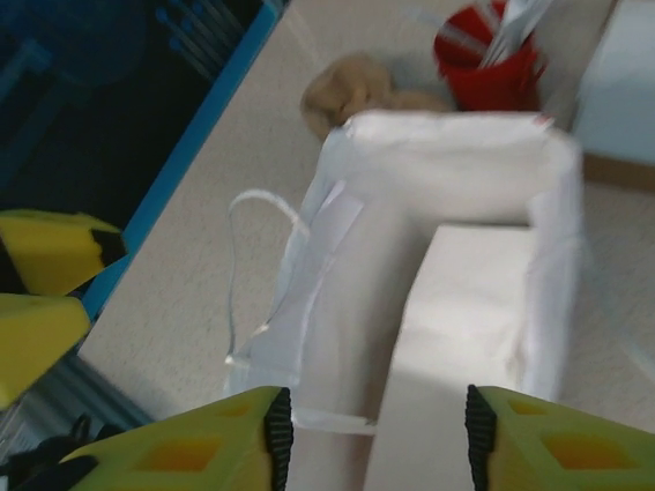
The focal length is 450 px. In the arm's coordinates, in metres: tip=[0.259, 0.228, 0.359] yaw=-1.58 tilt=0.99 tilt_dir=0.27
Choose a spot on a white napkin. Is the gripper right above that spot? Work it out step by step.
White napkin: pixel (460, 336)
Going straight down, the gripper lands at: (537, 453)
Offset right in the image ≈ -0.026 m
Offset up in the image ≈ 0.070 m
Image right, in the arm's axes = (cos(yaw), sin(yaw)) = (cos(-1.58), sin(-1.58)) = (-0.009, -1.000)
Image up, in the arm's axes = (-sin(yaw), cos(yaw)) = (1.000, -0.009)
Move = offset right × image right + offset up × image up = -0.026 × (-0.009, -1.000) + 0.070 × (1.000, -0.009) = (0.070, 0.025) m
Goal = tip + move = (0.259, 0.228) + (0.070, 0.025) = (0.329, 0.253) m
Length of the move = √(0.070² + 0.025²) = 0.074 m
Lined up (within 0.02 m)? 0.074 ≥ 0.02, so no
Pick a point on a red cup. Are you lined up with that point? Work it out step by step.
Red cup: pixel (501, 86)
Going straight down, the gripper lands at: (537, 453)
Offset right in the image ≈ 0.028 m (measured parallel to the ground, though from here the point appears left of the landing spot)
Offset up in the image ≈ 0.322 m
Image right, in the arm's axes = (cos(yaw), sin(yaw)) = (cos(-1.58), sin(-1.58)) = (-0.009, -1.000)
Image up, in the arm's axes = (-sin(yaw), cos(yaw)) = (1.000, -0.009)
Move = offset right × image right + offset up × image up = 0.028 × (-0.009, -1.000) + 0.322 × (1.000, -0.009) = (0.322, -0.031) m
Goal = tip + move = (0.259, 0.228) + (0.322, -0.031) = (0.581, 0.197) m
Length of the move = √(0.322² + (-0.031)²) = 0.323 m
Lined up (within 0.02 m)? 0.323 ≥ 0.02, so no
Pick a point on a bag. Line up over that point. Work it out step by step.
Bag: pixel (399, 175)
Going straight down, the gripper lands at: (537, 453)
Offset right in the image ≈ -0.042 m
Offset up in the image ≈ 0.163 m
Image right, in the arm's axes = (cos(yaw), sin(yaw)) = (cos(-1.58), sin(-1.58)) = (-0.009, -1.000)
Image up, in the arm's axes = (-sin(yaw), cos(yaw)) = (1.000, -0.009)
Move = offset right × image right + offset up × image up = -0.042 × (-0.009, -1.000) + 0.163 × (1.000, -0.009) = (0.163, 0.041) m
Goal = tip + move = (0.259, 0.228) + (0.163, 0.041) = (0.422, 0.269) m
Length of the move = √(0.163² + 0.041²) = 0.168 m
Lined up before moving (within 0.02 m)? 0.168 ≥ 0.02, so no
